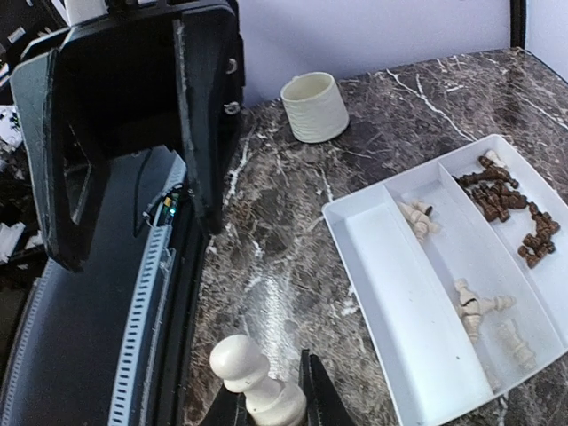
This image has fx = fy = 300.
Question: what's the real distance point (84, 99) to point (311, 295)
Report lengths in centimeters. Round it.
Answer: approx 29 cm

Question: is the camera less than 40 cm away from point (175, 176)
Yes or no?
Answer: no

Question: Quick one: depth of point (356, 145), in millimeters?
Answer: I'd say 458 mm.

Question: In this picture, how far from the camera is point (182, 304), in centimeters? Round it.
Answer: Point (182, 304) sits about 39 cm away.

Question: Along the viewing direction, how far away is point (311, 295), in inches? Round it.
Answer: Its depth is about 13 in.

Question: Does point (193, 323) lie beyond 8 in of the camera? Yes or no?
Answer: yes

